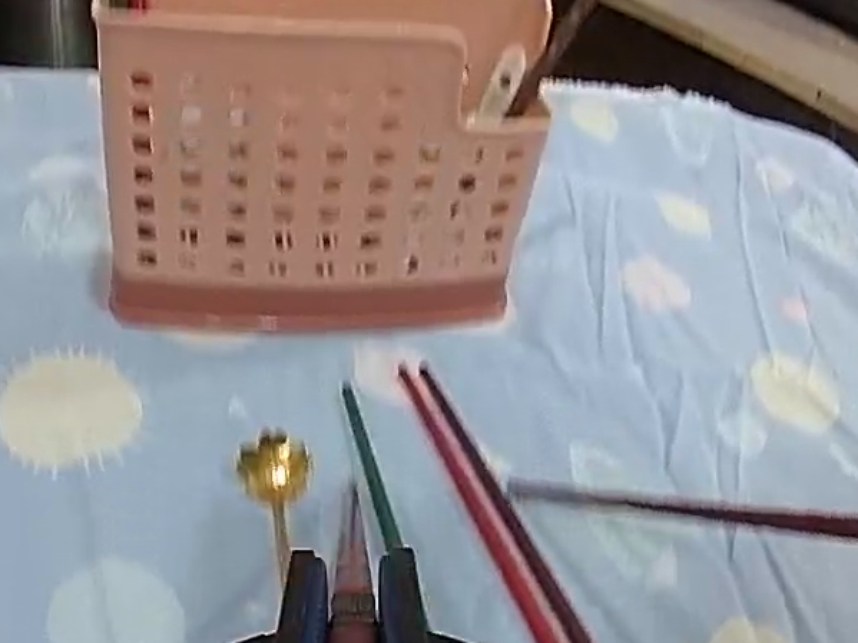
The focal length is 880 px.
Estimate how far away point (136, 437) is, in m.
0.343
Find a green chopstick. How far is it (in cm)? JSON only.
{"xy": [386, 517], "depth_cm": 32.8}
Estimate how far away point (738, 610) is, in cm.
31.2
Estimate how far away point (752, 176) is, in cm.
53.3
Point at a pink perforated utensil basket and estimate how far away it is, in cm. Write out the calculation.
Position in the image: (305, 168)
Opposite edges: (103, 146), (543, 146)
Size in pixels = 543 - 103 = 440 px
True size ≈ 18.0 cm
Distance = focal length * true size / size in pixels = 880 * 18.0 / 440 = 36.0 cm
